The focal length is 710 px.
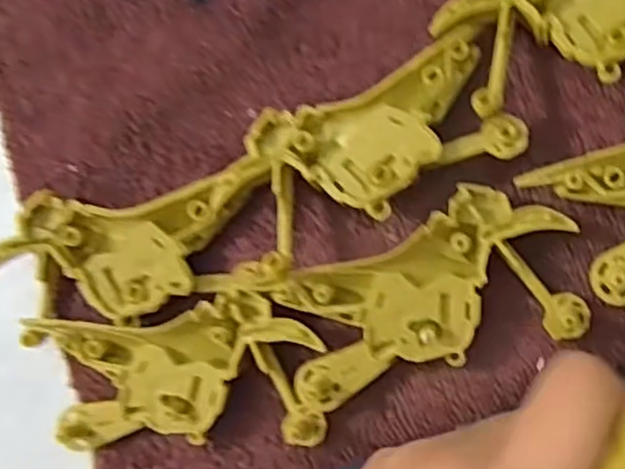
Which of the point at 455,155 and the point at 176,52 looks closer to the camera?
the point at 455,155

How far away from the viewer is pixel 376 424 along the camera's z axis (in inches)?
9.55

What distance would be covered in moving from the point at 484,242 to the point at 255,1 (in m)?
0.113

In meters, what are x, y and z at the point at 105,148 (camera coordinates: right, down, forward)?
(-0.071, -0.031, 0.268)

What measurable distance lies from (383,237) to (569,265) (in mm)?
63

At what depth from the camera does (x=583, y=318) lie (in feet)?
0.704

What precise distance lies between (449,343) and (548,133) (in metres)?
0.075

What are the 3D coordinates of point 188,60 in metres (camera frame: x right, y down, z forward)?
(-0.041, -0.060, 0.254)

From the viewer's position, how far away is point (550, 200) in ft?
0.721

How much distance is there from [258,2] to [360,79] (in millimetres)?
43

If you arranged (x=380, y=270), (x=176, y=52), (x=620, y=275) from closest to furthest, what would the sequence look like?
1. (x=620, y=275)
2. (x=380, y=270)
3. (x=176, y=52)

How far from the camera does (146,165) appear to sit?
0.268 metres

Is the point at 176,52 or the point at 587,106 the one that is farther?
the point at 176,52

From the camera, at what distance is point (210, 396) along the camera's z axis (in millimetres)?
251

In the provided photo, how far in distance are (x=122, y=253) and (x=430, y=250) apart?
110 mm

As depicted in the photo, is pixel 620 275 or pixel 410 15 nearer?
pixel 620 275

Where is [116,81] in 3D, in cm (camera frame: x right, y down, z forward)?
(-6.8, -5.5, 26.7)

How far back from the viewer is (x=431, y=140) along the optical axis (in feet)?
0.712

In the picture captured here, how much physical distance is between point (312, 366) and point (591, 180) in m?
0.109

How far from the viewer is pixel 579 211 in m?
0.216

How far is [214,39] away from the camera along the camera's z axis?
0.821ft

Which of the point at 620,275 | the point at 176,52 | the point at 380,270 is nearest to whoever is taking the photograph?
the point at 620,275

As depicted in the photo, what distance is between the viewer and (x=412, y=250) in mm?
226
